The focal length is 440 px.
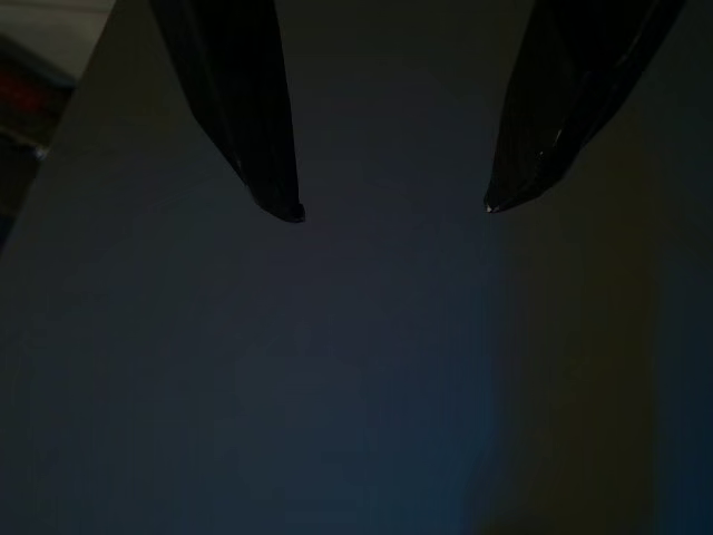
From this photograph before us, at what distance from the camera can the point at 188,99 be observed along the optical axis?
3.02 inches

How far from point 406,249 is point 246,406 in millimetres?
135

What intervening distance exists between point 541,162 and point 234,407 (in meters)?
0.201

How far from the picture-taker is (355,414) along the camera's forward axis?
237 millimetres

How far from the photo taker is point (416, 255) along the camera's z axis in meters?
0.286

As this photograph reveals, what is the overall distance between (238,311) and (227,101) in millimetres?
198

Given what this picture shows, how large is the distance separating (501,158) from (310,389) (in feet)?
0.570

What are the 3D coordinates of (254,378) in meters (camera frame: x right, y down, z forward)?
(-0.056, 0.058, 0.240)

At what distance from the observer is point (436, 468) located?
0.747ft

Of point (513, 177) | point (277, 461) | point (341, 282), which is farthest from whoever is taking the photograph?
point (341, 282)

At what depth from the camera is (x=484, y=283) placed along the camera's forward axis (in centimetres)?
28.1

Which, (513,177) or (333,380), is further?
(333,380)

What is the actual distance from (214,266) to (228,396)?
0.258ft

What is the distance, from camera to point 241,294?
10.27 inches

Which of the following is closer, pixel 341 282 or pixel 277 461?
pixel 277 461

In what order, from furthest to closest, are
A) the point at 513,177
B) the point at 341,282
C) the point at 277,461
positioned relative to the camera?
the point at 341,282
the point at 277,461
the point at 513,177

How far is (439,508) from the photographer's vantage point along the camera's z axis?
0.218 meters

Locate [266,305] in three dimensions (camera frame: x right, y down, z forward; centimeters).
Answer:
(-5.4, 2.0, 26.0)

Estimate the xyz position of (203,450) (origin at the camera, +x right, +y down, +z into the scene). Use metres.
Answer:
(-0.078, 0.090, 0.221)

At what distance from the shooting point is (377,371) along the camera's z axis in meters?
0.249

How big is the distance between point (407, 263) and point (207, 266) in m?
0.123

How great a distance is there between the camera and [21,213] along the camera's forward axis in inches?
10.72

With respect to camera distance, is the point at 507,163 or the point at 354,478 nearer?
the point at 507,163
